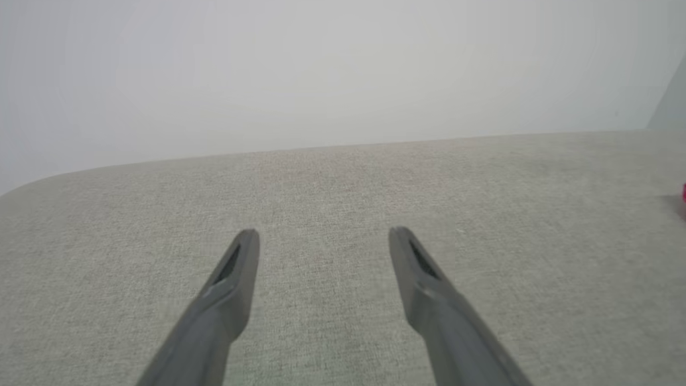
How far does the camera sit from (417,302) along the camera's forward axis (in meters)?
0.083

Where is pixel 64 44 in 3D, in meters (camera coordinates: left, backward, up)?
(0.361, -0.391, 0.193)

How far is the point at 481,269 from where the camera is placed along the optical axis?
20.7cm

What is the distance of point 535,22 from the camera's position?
49.8 centimetres

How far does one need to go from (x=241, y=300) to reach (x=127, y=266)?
0.187m

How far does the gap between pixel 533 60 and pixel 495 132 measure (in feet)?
0.420

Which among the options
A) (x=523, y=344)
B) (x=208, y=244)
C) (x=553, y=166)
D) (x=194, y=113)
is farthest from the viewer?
(x=194, y=113)

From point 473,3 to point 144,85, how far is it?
47.6cm

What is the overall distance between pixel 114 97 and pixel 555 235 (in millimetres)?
538

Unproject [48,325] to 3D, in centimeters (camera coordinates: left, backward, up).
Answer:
(17.4, -18.1, -7.9)

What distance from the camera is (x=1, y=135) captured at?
437 millimetres

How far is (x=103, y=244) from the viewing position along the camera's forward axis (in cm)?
23.8

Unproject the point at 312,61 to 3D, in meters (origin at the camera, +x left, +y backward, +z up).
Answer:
(0.045, -0.466, 0.190)

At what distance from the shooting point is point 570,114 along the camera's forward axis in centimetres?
60.7

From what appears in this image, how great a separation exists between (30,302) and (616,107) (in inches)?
33.53

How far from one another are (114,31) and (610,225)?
557 millimetres

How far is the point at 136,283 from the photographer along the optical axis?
0.672ft

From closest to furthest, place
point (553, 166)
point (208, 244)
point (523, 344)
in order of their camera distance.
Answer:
1. point (523, 344)
2. point (208, 244)
3. point (553, 166)

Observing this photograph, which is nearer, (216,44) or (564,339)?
(564,339)

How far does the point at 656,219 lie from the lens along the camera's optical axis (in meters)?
0.244

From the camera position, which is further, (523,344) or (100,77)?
(100,77)

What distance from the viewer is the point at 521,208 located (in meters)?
0.258

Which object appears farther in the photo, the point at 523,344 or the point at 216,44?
the point at 216,44
